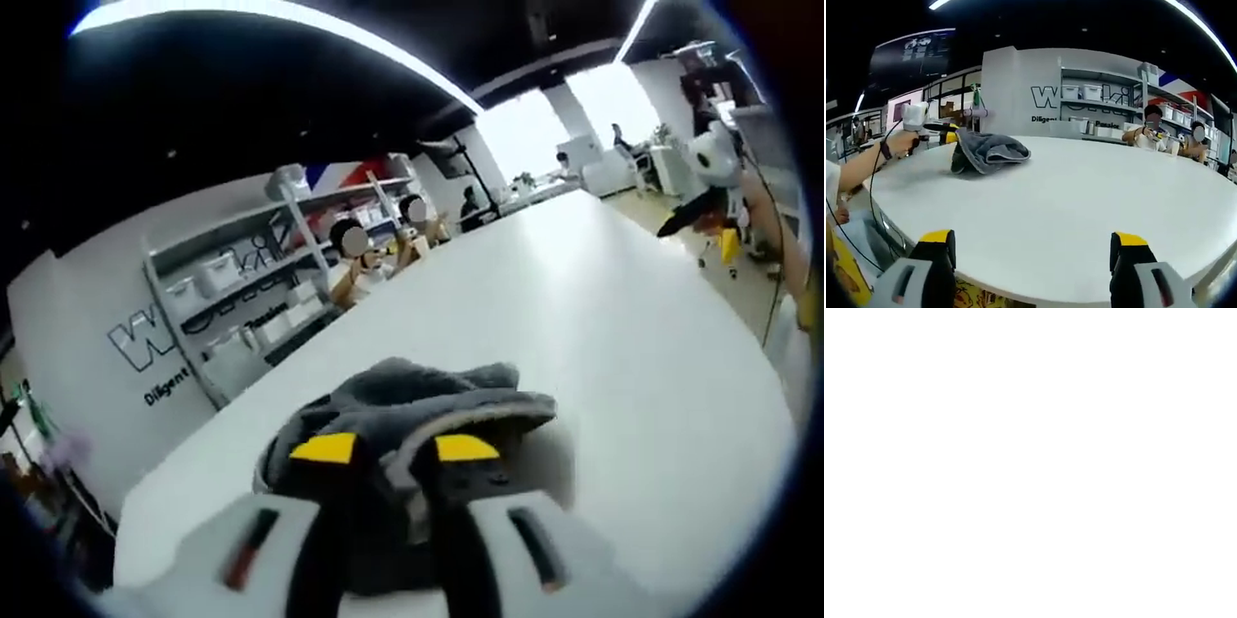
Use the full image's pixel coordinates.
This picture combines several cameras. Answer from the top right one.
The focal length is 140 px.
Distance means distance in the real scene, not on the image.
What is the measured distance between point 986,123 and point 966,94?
1.46 m

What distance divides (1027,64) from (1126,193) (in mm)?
3092

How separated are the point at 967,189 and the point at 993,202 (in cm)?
8.9

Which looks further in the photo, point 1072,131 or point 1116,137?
point 1116,137

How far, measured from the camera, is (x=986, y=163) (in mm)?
385

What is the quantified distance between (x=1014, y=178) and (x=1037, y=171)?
0.268 feet

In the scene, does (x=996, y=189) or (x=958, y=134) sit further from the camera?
(x=958, y=134)

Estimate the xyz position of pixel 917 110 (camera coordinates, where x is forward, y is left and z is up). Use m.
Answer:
(0.273, 0.292, 0.119)

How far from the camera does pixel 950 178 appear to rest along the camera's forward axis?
0.36m

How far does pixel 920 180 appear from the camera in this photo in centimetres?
32.5

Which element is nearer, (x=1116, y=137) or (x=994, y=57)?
(x=1116, y=137)

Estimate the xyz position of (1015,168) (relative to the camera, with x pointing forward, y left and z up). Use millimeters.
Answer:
(457, 51, -45)

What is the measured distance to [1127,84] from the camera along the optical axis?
6.987ft

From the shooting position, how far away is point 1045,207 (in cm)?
24.6

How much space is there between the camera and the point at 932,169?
1.373 feet

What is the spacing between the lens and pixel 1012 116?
113.07 inches

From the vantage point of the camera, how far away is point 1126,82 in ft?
6.67
